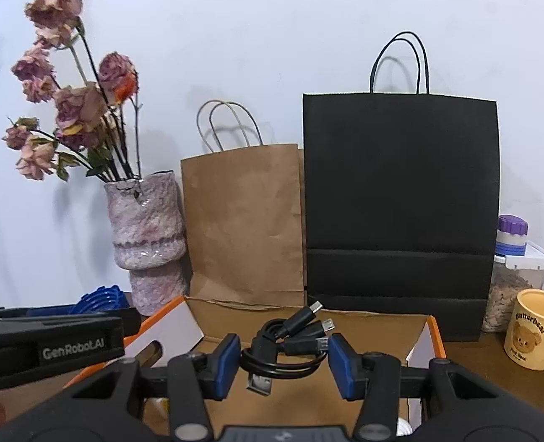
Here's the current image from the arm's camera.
Tell me the distance between the camera and the surface at (408, 312). (Unit: cm)
Answer:
It's roughly 37.3 centimetres from the lens.
Tell me the distance between the camera and the surface at (295, 107). (Unit: cm)
Answer:
It's roughly 47.5 centimetres from the lens.
Tell me the distance between the camera and the yellow bear mug at pixel (541, 335). (Unit: cm)
Answer:
It's roughly 24.8 centimetres from the lens.
